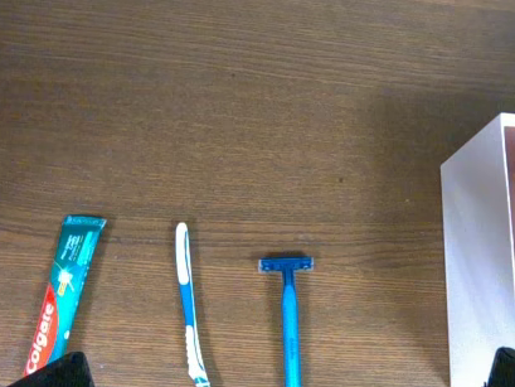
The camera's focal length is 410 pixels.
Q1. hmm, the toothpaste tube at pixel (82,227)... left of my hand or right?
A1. The toothpaste tube is positioned to the gripper's left.

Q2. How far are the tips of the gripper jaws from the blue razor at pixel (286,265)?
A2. The blue razor at pixel (286,265) sits 22.4 centimetres from the gripper's fingertips.

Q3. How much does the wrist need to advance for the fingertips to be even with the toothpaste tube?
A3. Looking down the gripper's axis, the fingertips are behind the toothpaste tube by 21.0 centimetres.

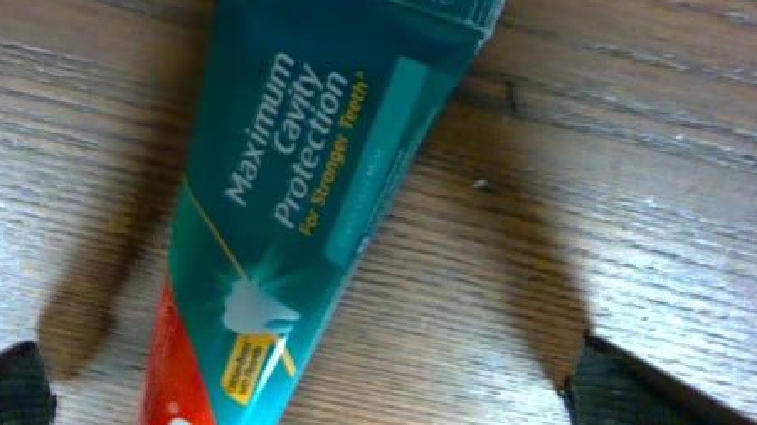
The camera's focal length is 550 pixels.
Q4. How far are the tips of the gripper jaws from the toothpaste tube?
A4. The toothpaste tube sits 6.2 centimetres from the gripper's fingertips.

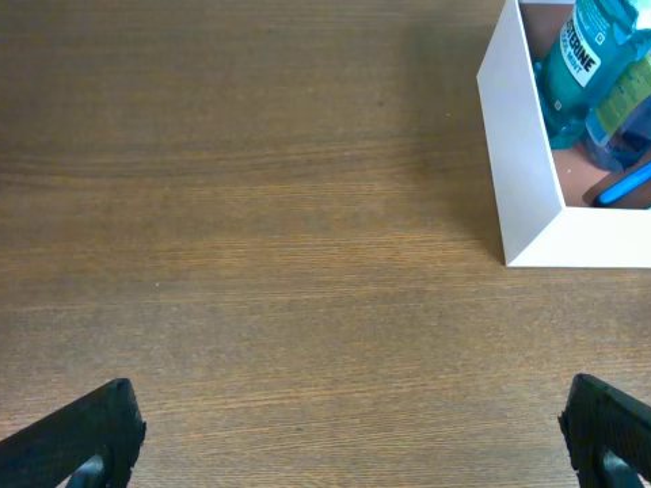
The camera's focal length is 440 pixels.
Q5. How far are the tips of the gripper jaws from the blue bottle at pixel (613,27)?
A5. The blue bottle at pixel (613,27) sits 28.9 centimetres from the gripper's fingertips.

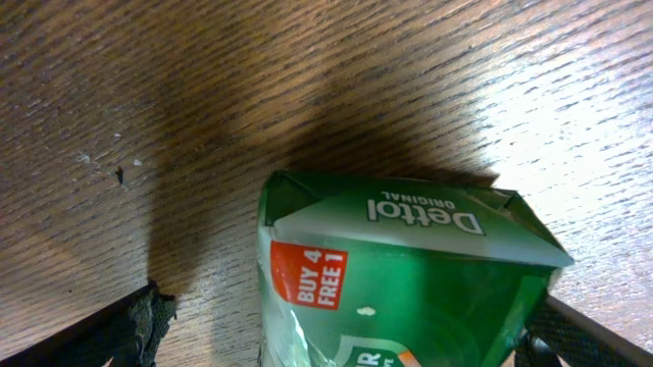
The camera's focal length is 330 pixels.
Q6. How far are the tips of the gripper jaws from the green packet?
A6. The green packet sits 4.7 centimetres from the gripper's fingertips.

